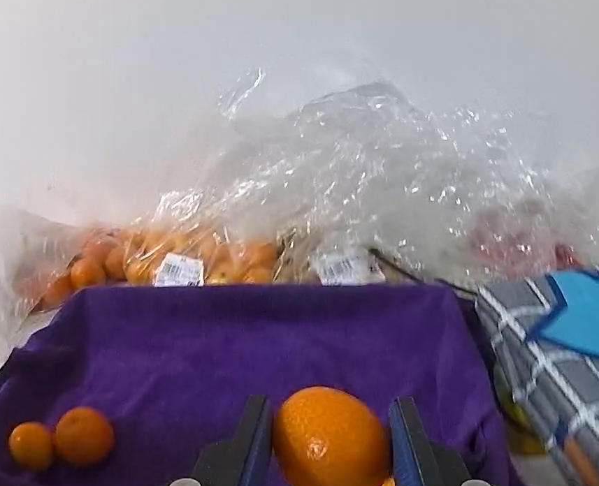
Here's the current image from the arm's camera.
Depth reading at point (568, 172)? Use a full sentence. From the lens, point (568, 172) is about 0.389 metres away.
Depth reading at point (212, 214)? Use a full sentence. From the lens, point (212, 214) is about 0.443 metres away.
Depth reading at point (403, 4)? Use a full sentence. From the lens, point (403, 4) is about 0.369 metres away.
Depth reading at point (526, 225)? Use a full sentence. From the lens, point (526, 225) is about 0.366 metres away.
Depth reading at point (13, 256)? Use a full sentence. From the lens, point (13, 256) is about 0.354 metres away.
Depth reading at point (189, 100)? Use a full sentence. From the lens, point (189, 100) is about 0.441 metres away.
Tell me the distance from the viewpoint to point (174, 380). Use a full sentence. The distance between the lens and point (174, 380) is 0.297 metres.
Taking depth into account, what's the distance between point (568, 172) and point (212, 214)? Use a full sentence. distance from point (568, 172) to point (212, 214) is roughly 0.379 metres
